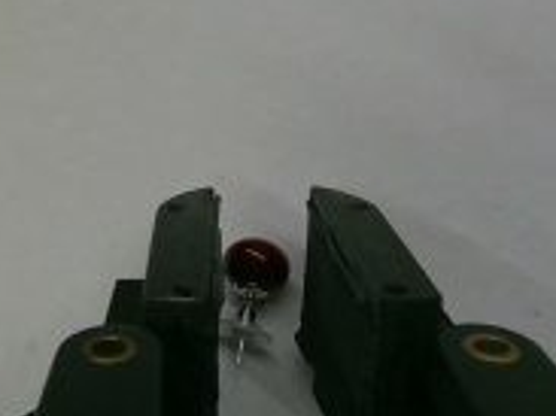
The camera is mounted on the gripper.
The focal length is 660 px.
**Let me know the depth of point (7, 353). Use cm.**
11 centimetres.

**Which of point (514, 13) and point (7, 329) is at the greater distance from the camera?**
Point (514, 13).

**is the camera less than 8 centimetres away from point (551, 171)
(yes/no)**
No.

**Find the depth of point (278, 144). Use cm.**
13 centimetres.

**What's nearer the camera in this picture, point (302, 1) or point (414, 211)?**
Point (414, 211).

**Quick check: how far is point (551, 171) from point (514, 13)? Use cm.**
4 centimetres.

